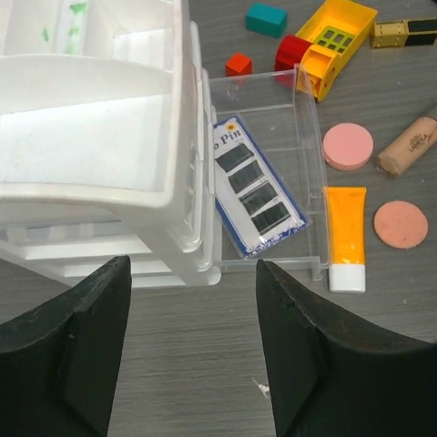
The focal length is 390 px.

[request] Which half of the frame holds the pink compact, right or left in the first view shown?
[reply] right
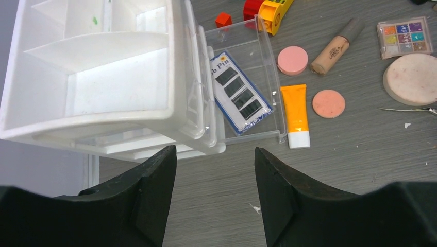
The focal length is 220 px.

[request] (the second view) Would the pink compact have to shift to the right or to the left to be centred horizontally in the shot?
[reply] left
